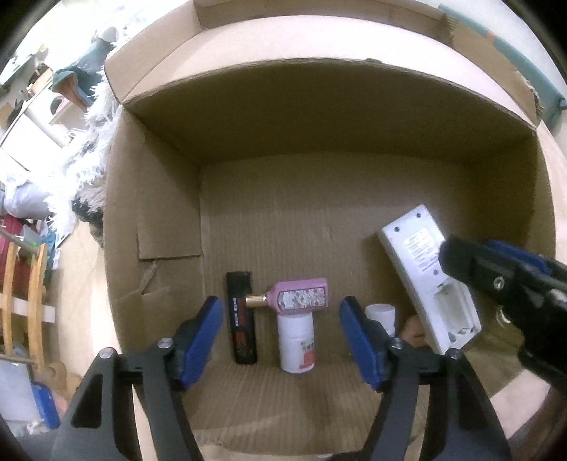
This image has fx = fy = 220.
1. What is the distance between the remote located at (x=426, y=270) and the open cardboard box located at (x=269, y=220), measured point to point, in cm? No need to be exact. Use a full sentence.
The remote located at (x=426, y=270) and the open cardboard box located at (x=269, y=220) sit about 13 centimeters from each other.
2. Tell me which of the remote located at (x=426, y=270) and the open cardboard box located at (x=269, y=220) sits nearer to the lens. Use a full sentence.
Of the open cardboard box located at (x=269, y=220) and the remote located at (x=426, y=270), the one nearer the lens is the remote.
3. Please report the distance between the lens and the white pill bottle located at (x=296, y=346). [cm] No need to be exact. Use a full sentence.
Seen from the camera, the white pill bottle located at (x=296, y=346) lies at a depth of 15 centimeters.
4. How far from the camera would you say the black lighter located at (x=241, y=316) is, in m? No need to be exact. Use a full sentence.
The black lighter located at (x=241, y=316) lies at roughly 0.16 meters from the camera.
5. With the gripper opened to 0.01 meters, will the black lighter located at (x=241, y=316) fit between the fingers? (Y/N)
N
